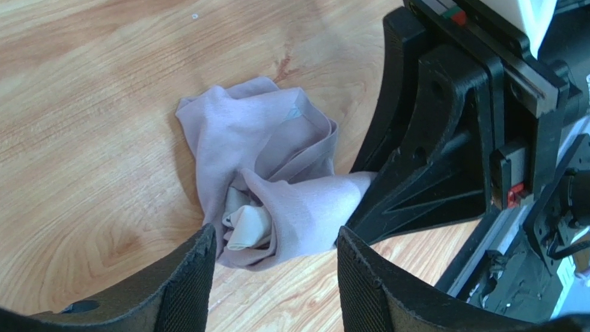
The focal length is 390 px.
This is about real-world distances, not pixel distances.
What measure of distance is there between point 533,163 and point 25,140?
0.689ft

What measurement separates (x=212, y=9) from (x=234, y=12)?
13 mm

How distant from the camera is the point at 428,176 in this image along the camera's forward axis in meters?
0.182

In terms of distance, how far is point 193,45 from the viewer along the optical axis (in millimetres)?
208

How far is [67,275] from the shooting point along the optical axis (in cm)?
16.1

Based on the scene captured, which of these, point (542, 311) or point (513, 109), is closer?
point (513, 109)

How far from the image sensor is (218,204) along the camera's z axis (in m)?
0.195

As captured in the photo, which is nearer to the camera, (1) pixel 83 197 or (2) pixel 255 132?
(1) pixel 83 197

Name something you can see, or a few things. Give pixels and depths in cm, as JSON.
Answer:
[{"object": "pinkish cloth", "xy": [267, 147], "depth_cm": 22.0}]

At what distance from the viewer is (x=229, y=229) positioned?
191 mm

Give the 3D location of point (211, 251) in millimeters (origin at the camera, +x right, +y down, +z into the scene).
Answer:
(-29, 30, 133)

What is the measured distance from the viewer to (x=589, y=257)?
18.77 inches

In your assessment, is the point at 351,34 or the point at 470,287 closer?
the point at 351,34

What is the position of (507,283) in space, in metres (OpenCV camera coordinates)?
(0.201, 0.111, 0.370)

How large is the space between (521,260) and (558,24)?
300mm

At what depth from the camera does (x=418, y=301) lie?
0.268 feet

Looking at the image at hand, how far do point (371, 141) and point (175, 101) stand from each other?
10.1cm

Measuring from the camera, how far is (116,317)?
0.211 feet
